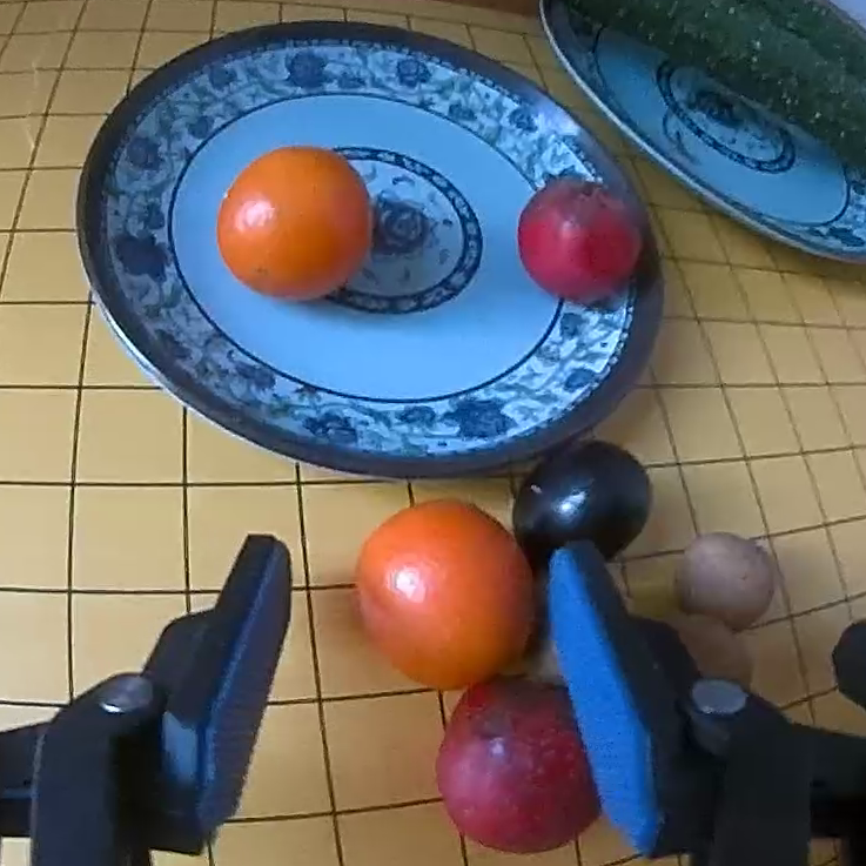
whats closer to the camera the orange fruit at pixel column 297, row 213 or the blue-patterned plate at pixel column 434, row 361

That's the orange fruit.

How wide should I open the fingers to get around the orange fruit at pixel column 297, row 213? [millimetres]

I'd say 32 mm.

